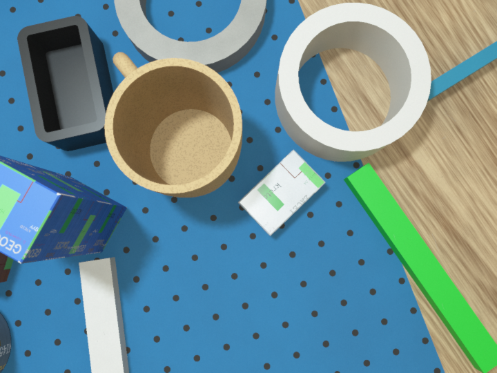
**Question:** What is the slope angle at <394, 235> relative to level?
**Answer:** 1°

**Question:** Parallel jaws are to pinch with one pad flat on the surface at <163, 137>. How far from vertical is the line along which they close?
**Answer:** 0°

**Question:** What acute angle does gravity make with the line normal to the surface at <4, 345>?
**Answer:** 90°

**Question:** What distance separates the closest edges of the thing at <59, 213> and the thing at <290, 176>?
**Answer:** 3.3 inches

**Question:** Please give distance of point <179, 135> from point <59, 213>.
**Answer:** 5.4 inches

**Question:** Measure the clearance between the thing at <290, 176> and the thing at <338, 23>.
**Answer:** 0.3 inches

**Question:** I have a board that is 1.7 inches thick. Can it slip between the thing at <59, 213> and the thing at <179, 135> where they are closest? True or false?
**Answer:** False

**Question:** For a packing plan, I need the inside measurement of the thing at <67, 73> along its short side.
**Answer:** 1.4 inches

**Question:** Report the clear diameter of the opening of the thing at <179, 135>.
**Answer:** 2.7 inches

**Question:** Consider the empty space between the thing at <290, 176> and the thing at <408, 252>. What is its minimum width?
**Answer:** 0.6 inches

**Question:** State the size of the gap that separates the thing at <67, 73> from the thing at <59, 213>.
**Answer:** 0.8 inches

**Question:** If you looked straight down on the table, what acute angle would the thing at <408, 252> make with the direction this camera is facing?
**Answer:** 33°

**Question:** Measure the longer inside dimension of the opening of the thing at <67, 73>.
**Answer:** 2.8 inches

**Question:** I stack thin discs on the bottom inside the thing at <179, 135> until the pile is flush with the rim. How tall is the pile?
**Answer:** 3.3 inches

